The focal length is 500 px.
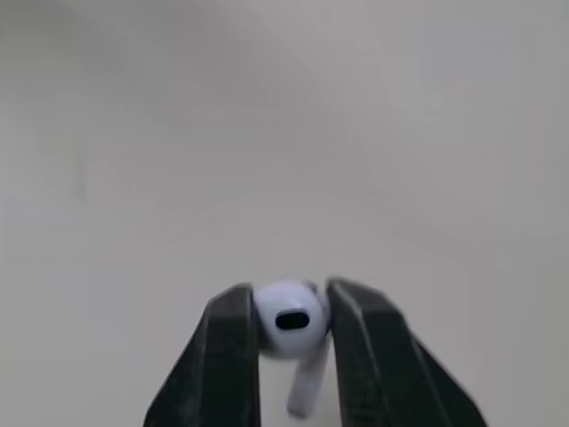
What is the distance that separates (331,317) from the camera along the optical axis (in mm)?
94

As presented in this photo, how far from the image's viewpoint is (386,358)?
7.0 centimetres

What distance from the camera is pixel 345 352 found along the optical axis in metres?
0.084

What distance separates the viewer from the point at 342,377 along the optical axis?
0.281ft

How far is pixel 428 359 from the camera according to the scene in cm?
7.2

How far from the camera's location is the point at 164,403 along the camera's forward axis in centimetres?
6.6

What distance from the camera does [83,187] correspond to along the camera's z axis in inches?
6.75
